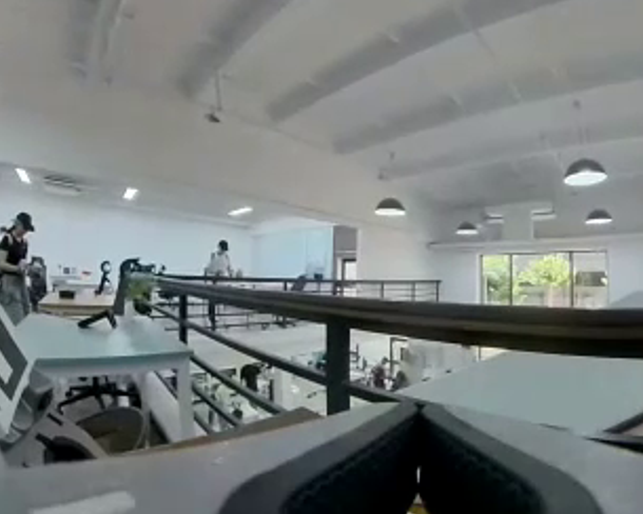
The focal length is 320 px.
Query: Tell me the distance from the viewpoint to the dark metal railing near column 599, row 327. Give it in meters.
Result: 0.356 m.
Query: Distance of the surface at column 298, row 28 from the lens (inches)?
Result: 127.8 in.
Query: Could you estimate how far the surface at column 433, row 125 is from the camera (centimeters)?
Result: 443.9 cm.
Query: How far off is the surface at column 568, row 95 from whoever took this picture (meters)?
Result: 3.056 m.
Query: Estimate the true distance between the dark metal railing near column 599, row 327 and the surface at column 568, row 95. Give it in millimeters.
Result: 4479 mm.
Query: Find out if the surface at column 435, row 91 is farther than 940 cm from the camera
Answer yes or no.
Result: No.
